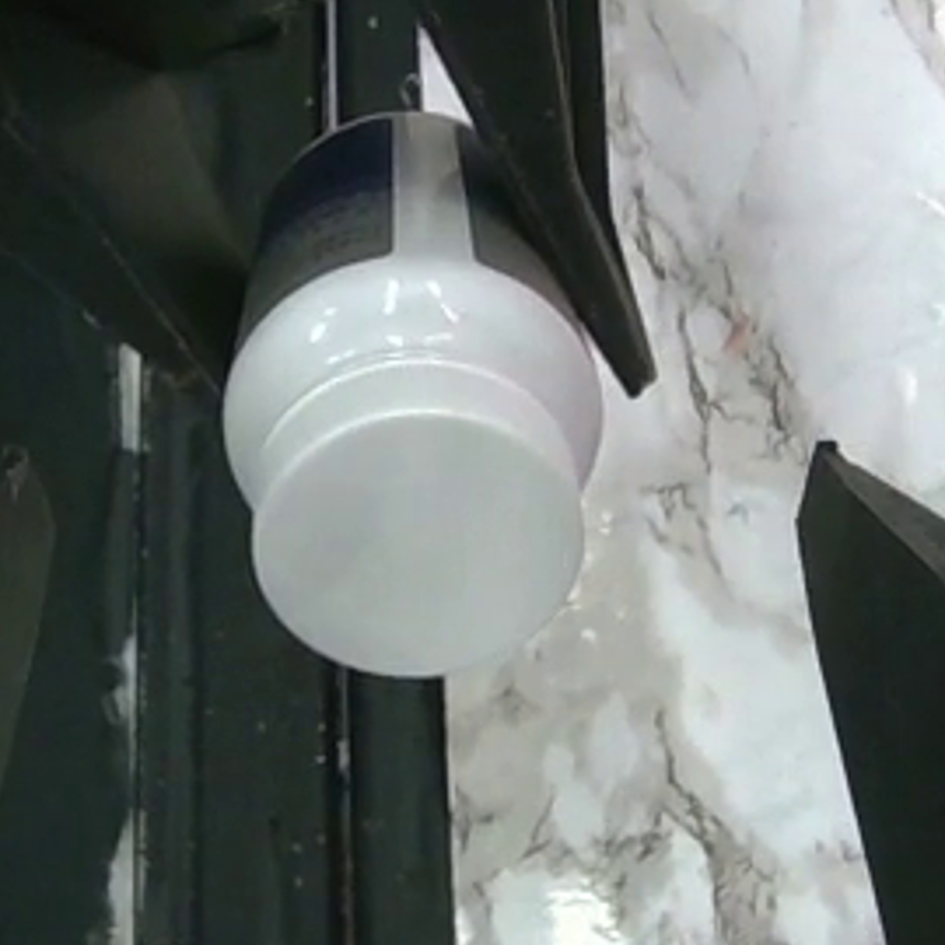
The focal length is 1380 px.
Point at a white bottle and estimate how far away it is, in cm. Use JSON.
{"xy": [411, 386], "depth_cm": 15.5}
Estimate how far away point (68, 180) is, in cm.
17.9
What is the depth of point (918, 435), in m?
0.37
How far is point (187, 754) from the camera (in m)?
0.41
